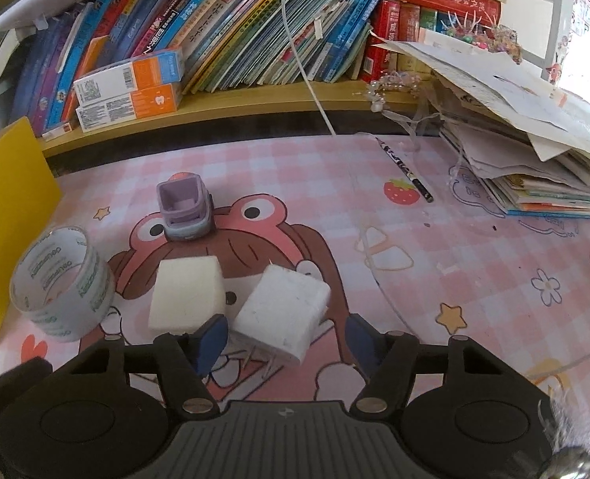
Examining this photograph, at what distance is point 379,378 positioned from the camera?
6.9 centimetres

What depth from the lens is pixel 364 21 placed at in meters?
0.325

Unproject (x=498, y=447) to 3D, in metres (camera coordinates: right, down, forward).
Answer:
(0.040, 0.039, 0.036)

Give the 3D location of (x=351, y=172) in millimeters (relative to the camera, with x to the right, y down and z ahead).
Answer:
(59, -70, 300)

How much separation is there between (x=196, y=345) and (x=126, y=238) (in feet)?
0.613

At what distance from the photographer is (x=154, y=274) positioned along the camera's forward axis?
0.209 m

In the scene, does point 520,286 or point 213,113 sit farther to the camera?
point 213,113

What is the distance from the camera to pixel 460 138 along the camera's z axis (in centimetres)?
25.6

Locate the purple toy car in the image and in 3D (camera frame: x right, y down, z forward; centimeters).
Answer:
(185,210), at (-8.0, -2.2, 20.6)

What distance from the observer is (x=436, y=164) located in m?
0.320

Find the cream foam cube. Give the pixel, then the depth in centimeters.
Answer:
[187, 295], 16.5 centimeters

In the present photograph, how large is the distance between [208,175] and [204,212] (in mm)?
91

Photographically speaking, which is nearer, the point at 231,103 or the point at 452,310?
the point at 452,310

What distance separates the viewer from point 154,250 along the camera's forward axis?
0.225 m

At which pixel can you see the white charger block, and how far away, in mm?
(282, 310), 163 mm

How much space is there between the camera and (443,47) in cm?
33.2

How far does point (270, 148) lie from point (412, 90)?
0.236m

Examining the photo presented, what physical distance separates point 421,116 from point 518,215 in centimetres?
18.8

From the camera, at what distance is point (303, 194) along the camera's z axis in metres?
0.275
